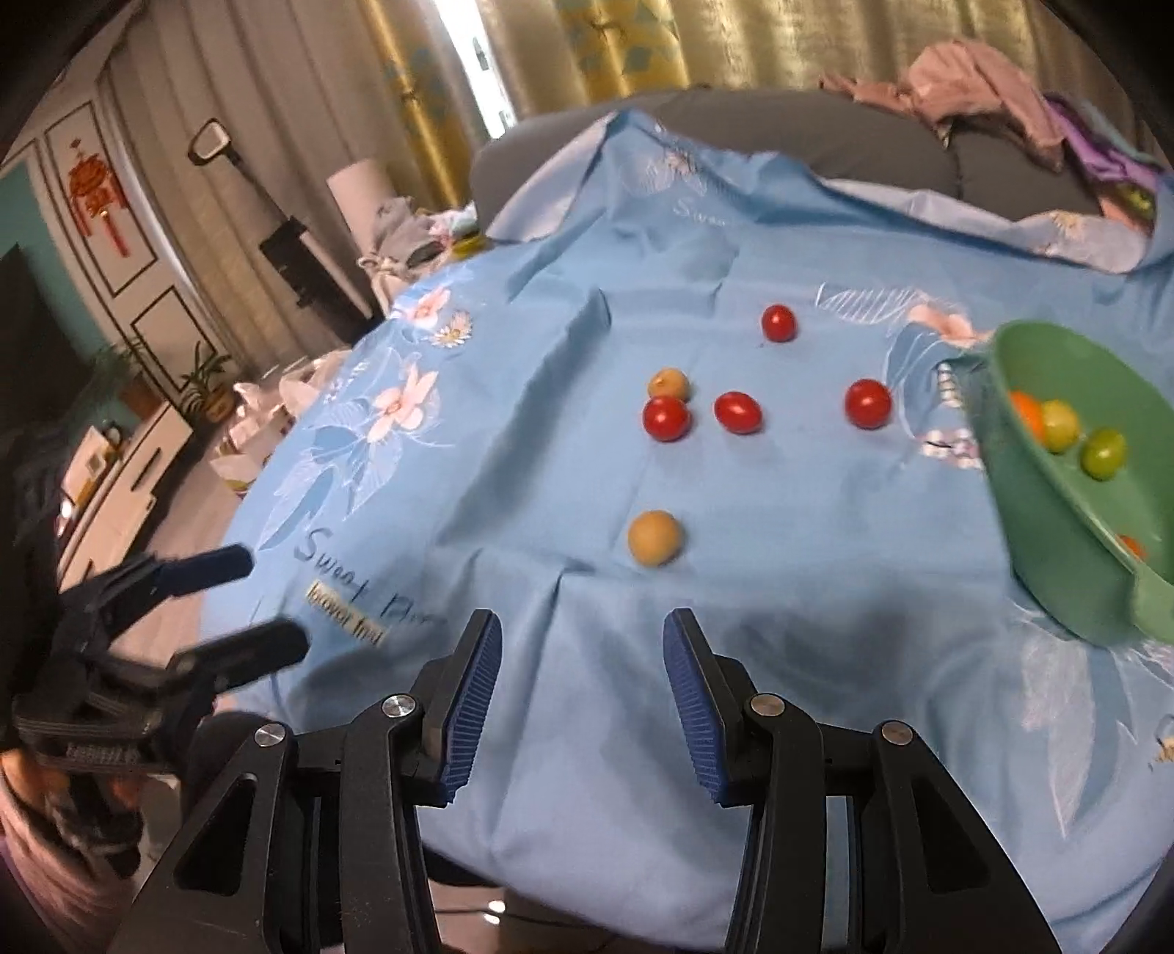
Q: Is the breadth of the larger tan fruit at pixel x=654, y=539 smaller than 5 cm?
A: Yes.
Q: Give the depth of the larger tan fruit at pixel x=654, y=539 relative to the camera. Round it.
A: 21 cm.
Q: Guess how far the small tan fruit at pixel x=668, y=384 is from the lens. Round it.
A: 28 cm.
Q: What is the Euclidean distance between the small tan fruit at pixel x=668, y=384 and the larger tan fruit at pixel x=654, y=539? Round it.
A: 12 cm.
